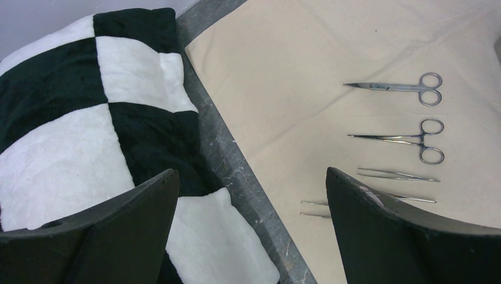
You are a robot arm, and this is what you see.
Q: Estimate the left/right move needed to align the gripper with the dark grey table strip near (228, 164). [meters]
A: left: 0.041 m
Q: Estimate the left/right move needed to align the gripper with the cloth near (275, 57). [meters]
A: right: 0.043 m
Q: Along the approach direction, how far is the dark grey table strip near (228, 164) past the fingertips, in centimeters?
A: around 17.0 cm
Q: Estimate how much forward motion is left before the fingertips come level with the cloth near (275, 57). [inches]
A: around 13.2 in
